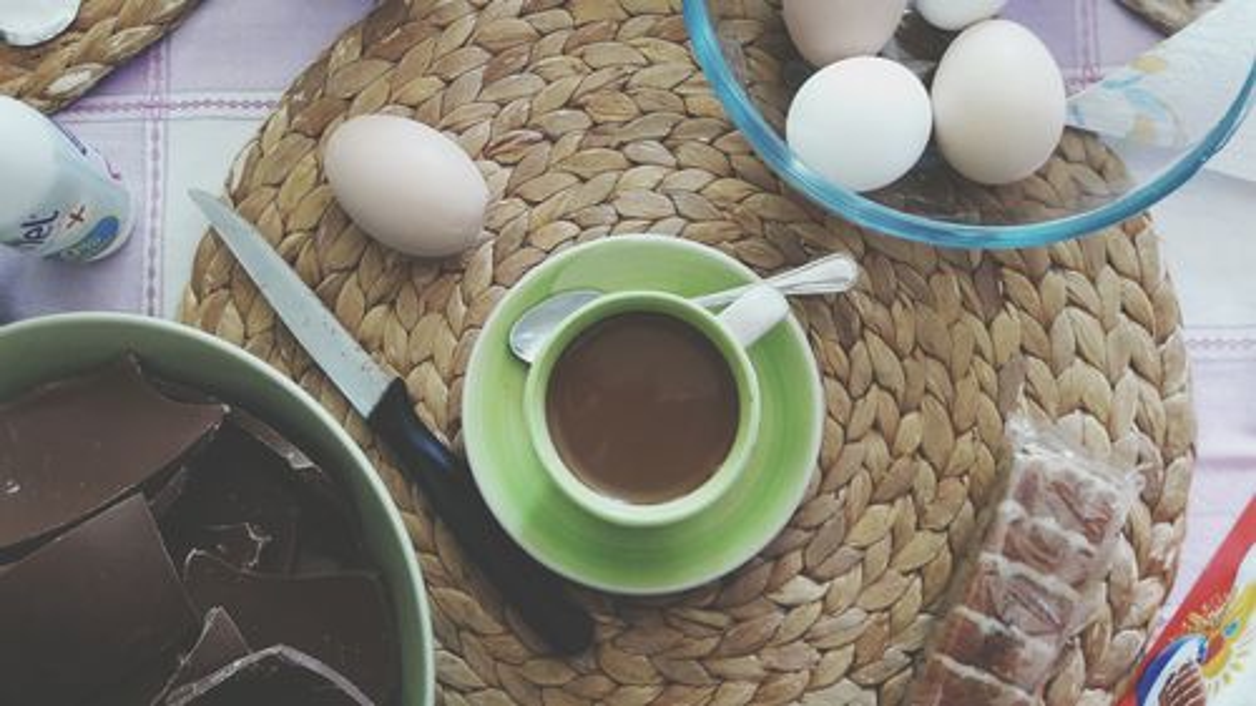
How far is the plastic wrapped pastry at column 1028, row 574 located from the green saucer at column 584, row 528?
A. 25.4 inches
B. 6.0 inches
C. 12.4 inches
B. 6.0 inches
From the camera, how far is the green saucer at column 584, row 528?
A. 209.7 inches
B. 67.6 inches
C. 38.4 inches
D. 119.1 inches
C. 38.4 inches
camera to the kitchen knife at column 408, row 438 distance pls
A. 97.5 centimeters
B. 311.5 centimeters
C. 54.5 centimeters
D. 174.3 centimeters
A. 97.5 centimeters
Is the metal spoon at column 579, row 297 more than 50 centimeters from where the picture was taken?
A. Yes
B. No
A. Yes
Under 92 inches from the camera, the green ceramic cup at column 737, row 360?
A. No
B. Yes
B. Yes
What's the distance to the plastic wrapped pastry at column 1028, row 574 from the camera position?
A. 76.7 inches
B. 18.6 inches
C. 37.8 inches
C. 37.8 inches
